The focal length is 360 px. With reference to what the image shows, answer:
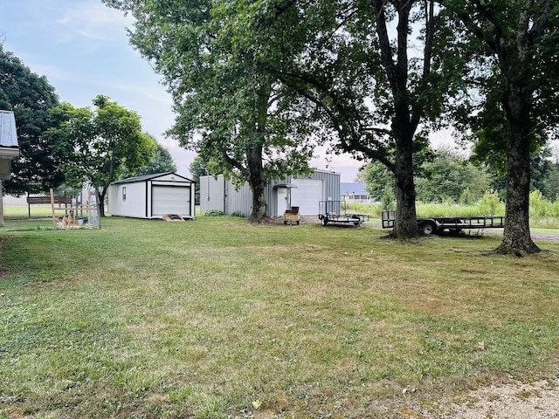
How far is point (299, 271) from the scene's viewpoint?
614 centimetres

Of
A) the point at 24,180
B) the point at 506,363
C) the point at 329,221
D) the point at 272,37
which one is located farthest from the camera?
the point at 24,180

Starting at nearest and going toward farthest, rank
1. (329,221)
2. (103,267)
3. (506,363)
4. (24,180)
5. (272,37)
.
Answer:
(506,363)
(103,267)
(272,37)
(329,221)
(24,180)

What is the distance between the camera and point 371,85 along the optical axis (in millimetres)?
11961

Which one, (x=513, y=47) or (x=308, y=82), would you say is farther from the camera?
(x=308, y=82)

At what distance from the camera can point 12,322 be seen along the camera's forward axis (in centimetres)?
346

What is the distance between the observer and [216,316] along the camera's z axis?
3.71 metres

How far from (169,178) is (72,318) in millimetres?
17826

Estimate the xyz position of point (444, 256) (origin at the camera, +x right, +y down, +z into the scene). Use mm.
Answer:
(3771, 1070, 8172)

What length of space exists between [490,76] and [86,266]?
1084 centimetres

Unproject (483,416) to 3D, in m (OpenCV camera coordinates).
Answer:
(1.19, 1.21, 2.08)

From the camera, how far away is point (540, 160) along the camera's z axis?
121 ft

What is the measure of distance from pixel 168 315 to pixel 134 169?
933 inches

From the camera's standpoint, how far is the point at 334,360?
2.73 m

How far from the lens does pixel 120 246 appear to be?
8.80 metres

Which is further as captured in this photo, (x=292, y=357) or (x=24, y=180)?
(x=24, y=180)

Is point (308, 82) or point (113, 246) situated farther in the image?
point (308, 82)

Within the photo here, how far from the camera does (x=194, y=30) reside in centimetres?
1062

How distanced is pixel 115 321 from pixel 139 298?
81cm

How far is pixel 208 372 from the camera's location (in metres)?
2.52

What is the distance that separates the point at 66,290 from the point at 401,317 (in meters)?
4.19

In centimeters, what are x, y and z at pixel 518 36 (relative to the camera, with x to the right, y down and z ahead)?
(557, -404, 831)

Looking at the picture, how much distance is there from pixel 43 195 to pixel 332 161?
23802 millimetres
